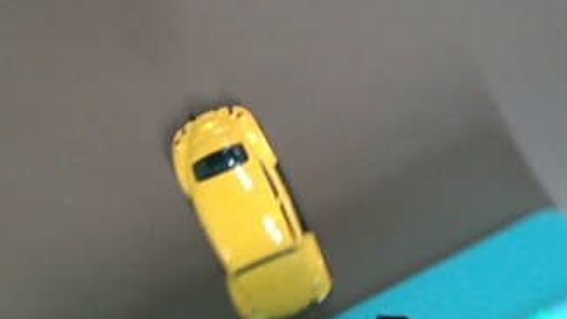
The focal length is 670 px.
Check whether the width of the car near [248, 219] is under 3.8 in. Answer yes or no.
Yes

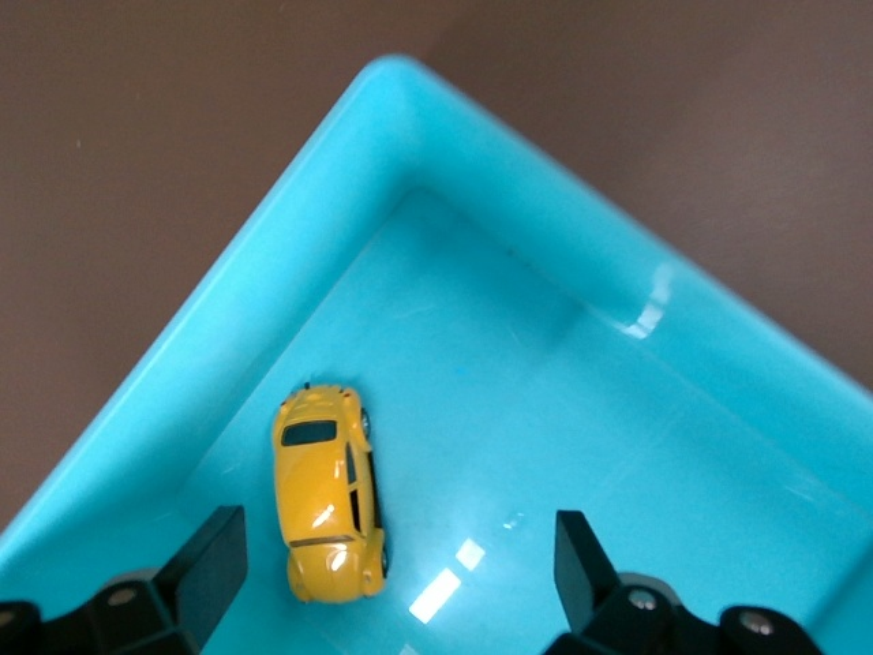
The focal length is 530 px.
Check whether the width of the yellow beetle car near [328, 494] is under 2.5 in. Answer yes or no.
Yes

